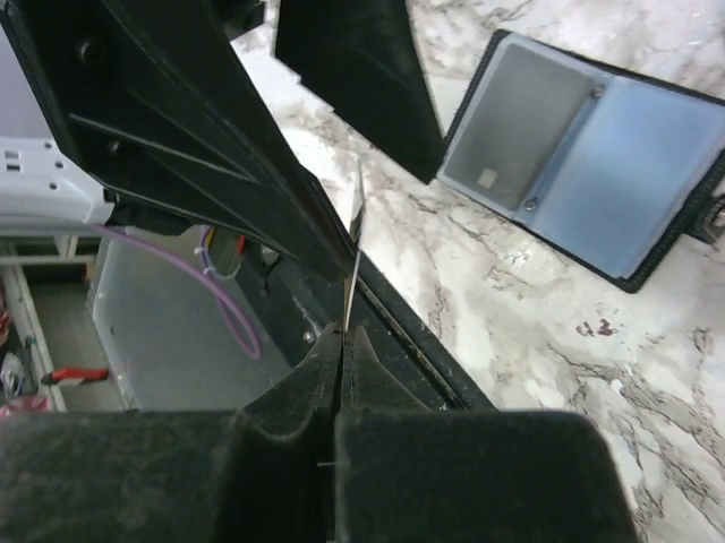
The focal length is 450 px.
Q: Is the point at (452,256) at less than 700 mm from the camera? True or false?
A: true
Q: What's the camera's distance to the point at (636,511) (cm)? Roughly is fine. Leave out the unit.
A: 25
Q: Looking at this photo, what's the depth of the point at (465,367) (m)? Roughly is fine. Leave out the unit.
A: 0.33
